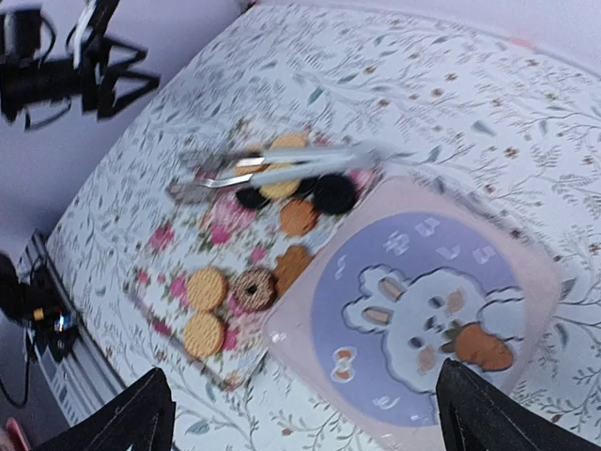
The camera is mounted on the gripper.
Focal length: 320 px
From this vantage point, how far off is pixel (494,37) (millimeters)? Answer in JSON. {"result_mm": 389}
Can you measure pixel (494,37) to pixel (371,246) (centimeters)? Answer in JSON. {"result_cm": 43.3}
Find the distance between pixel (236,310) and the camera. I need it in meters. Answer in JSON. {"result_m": 0.317}
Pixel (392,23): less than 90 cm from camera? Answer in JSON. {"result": true}
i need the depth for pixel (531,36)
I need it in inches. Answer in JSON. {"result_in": 14.4}
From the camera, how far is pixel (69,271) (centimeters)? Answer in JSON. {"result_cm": 43.0}
